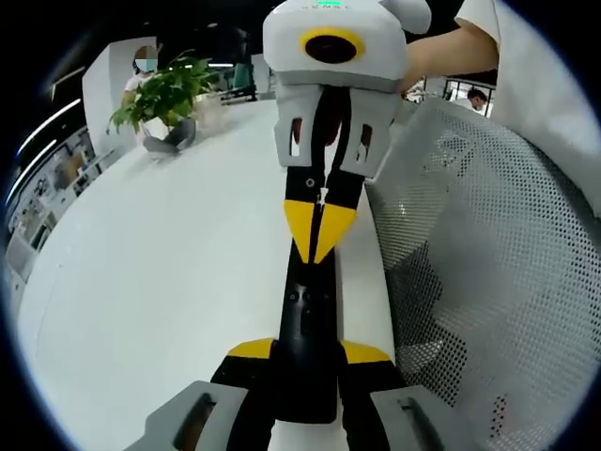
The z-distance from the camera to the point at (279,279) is 16.3 centimetres.
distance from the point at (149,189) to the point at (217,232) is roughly 24.9 centimetres
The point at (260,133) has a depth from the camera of 45.6 centimetres.
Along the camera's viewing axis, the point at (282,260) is 17.7 centimetres out.
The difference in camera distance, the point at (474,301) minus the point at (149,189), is -18.2 centimetres.
